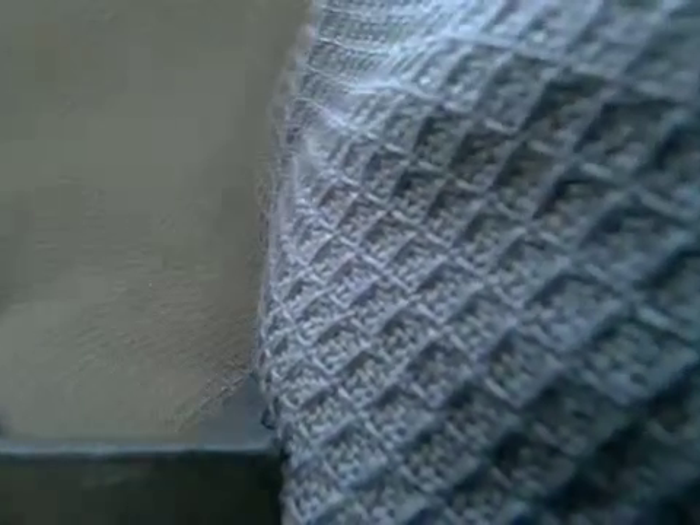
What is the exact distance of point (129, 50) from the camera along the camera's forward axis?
17.0 cm

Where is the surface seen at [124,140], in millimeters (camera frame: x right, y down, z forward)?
(-86, -47, 174)

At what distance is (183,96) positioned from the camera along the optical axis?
0.177m

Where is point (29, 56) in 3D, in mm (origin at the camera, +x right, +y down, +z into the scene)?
(-117, -75, 163)

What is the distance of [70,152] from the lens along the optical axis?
172 millimetres

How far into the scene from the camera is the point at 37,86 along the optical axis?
16.6 centimetres

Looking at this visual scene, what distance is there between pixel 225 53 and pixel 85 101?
56 mm

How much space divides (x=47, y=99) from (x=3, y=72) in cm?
1.7

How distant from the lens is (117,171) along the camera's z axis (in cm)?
17.4

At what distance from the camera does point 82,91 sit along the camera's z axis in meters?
0.170

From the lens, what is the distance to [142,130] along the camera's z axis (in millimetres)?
176

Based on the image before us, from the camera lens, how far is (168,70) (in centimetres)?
17.5

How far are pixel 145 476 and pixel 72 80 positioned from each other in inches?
7.17
